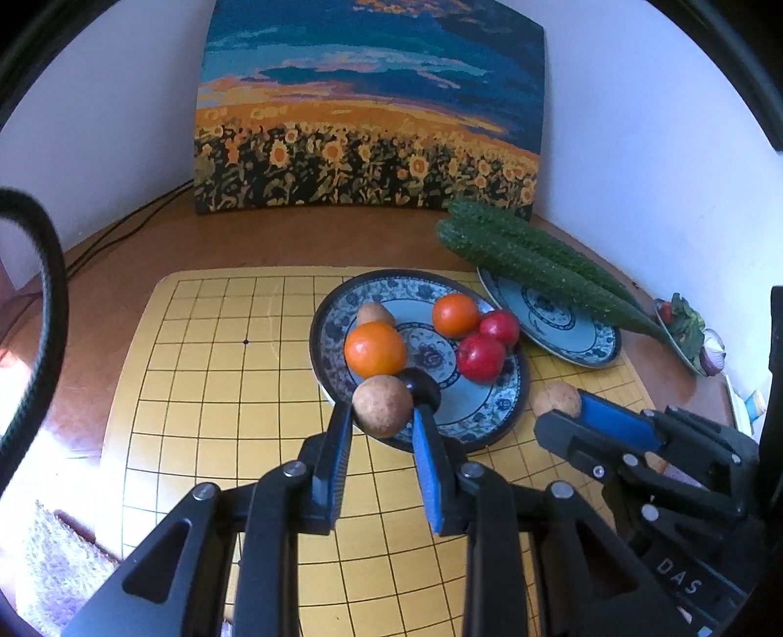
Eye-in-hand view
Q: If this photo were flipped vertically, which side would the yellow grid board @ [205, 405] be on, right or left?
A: left
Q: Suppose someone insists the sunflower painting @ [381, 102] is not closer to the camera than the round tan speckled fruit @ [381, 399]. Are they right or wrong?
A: right
